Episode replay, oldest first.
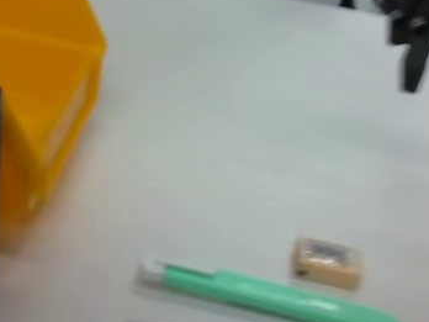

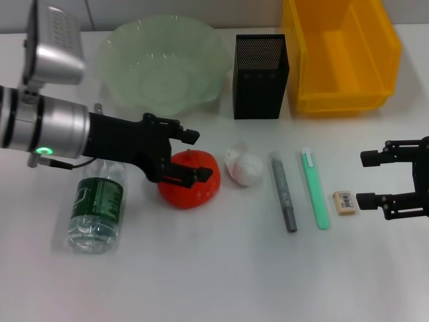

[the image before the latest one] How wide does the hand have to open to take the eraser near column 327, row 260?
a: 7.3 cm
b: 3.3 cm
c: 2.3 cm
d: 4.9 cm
c
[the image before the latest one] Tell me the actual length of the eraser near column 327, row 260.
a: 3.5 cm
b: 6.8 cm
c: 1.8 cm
a
